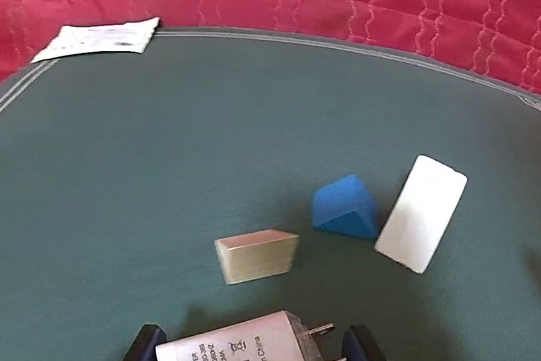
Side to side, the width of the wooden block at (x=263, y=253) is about 22 mm.
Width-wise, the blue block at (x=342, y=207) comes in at 35 mm.
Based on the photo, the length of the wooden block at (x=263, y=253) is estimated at 35 mm.
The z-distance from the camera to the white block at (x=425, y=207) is 178 mm.
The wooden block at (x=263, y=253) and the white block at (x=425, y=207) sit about 90 mm from each other.
